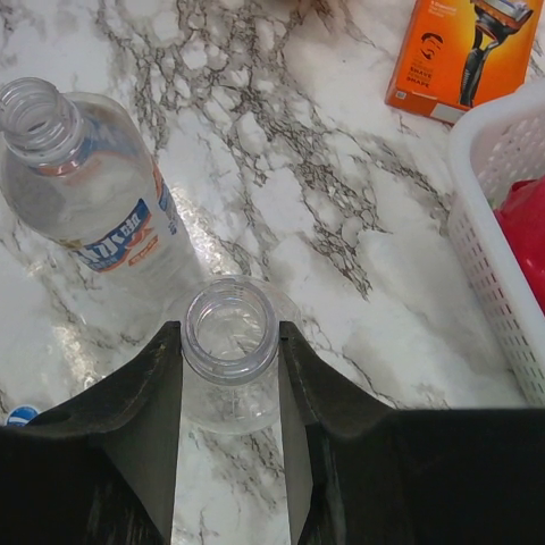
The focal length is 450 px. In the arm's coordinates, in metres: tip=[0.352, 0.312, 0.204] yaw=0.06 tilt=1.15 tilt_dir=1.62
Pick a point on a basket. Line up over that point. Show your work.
Basket: at (511, 139)
Where the gripper would land: (232, 333)
Offset right in the image ≈ 0.174 m
Offset up in the image ≈ 0.136 m
Image right, in the arm's axes = (cos(yaw), sin(yaw)) = (cos(0.06), sin(0.06)) = (0.998, 0.060)
Image up, in the arm's axes = (-sin(yaw), cos(yaw)) = (-0.060, 0.998)
Move = offset right · image right + offset up · image up = 0.174 · (0.998, 0.060) + 0.136 · (-0.060, 0.998) = (0.165, 0.146) m
New position = tip + move = (0.352, 0.312) + (0.165, 0.146) = (0.517, 0.458) m
Distance to move = √(0.165² + 0.146²) = 0.220 m
Lined up before the move (within 0.02 m)? 0.220 ≥ 0.02, so no
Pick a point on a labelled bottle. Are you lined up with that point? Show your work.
Labelled bottle: at (74, 169)
Where the gripper would land: (232, 333)
Offset right in the image ≈ -0.065 m
Offset up in the image ≈ 0.070 m
Image right, in the arm's axes = (cos(yaw), sin(yaw)) = (cos(0.06), sin(0.06)) = (0.998, 0.060)
Image up, in the arm's axes = (-sin(yaw), cos(yaw)) = (-0.060, 0.998)
Move = offset right · image right + offset up · image up = -0.065 · (0.998, 0.060) + 0.070 · (-0.060, 0.998) = (-0.069, 0.066) m
New position = tip + move = (0.352, 0.312) + (-0.069, 0.066) = (0.283, 0.378) m
Distance to move = √((-0.069)² + 0.066²) = 0.095 m
Lined up (within 0.02 m)? 0.095 ≥ 0.02, so no
